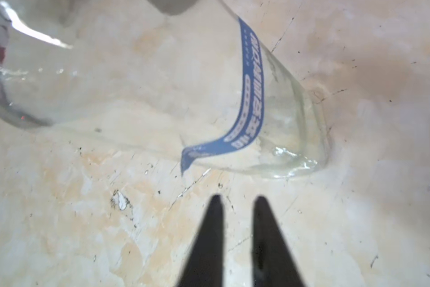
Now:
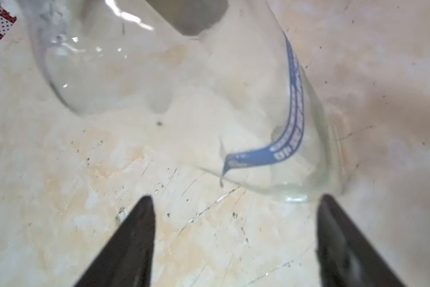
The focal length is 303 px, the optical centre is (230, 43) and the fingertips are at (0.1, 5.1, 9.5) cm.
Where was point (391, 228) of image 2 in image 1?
[362, 182]
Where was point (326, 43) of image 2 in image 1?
[298, 14]
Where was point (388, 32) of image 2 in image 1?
out of view
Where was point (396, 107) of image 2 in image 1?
[365, 69]
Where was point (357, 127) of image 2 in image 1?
[329, 91]
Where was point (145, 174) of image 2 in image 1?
[134, 157]
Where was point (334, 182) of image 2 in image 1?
[314, 153]
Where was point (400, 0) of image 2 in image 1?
out of view
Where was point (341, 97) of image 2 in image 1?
[313, 65]
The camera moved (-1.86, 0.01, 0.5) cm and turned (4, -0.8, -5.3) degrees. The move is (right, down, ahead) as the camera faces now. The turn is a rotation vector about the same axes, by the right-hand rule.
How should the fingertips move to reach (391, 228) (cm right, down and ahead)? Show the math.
Same point in image 1: (362, 182)
Lens distortion: small
With the camera's turn undone = (362, 182) rotated by (-4, 0.8, 5.3) degrees = (357, 222)
Shift in x = 357 − 391 = -34 px
Pixels from centre = 357 − 230 = 127 px
Depth = (focal length × move right − pixels from centre × move ahead) / shift = (303 × (-1.86) − 127 × 0.5) / (-34) = (-563.58 − 63.5) / (-34) = -627.08 / (-34) = 18.4 cm
Right of the camera ≈ 9.7 cm
Down from the camera ≈ 10.5 cm
Offset = (right, down, depth) − fingertips = (9.7, 10.5, 18.4) − (0.1, 5.1, 9.5) = (9.6, 5.4, 8.9) cm
Is that point where the fingertips would close? no
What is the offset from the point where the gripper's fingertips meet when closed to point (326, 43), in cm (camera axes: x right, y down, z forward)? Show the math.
Same point in image 1: (298, 14)
Lens distortion: small
With the camera's turn undone = (298, 14) rotated by (-4, 0.8, 5.3) degrees = (304, 42)
Shift in x = 304 − 326 = -22 px
Pixels from centre = 304 − 230 = 74 px
Depth = (focal length × move right − pixels from centre × move ahead) / shift = (303 × (-1.86) − 74 × 0.5) / (-22) = (-563.58 − 37) / (-22) = -600.58 / (-22) = 27.3 cm
Right of the camera = (x − centre x) × depth / focal length = (326 − 230) × 27.3 / 303 = 8.6 cm
Down from the camera = (y − centre y) × depth / focal length = (43 − 43) × 27.3 / 303 = 0.0 cm
Offset = (right, down, depth) − fingertips = (8.6, 0.0, 27.3) − (0.1, 5.1, 9.5) = (8.5, -5.1, 17.8) cm
Is that point where the fingertips would close? no
